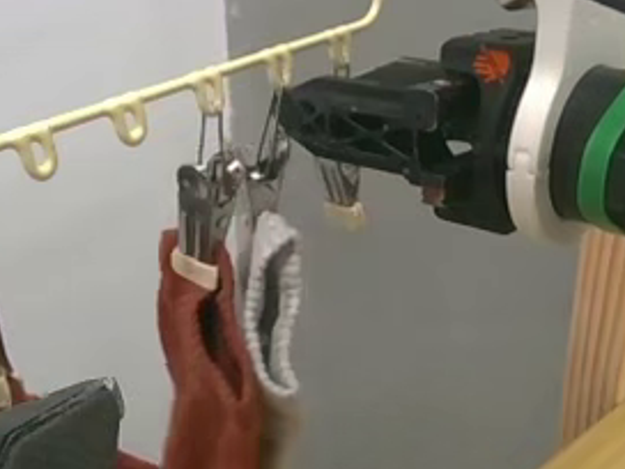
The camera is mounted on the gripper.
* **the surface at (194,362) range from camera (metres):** 0.378
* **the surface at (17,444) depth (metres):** 0.080
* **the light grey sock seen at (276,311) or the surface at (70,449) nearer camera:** surface at (70,449)
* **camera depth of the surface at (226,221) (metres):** 0.356
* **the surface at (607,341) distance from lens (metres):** 0.598
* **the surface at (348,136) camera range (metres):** 0.311
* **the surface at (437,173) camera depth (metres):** 0.303
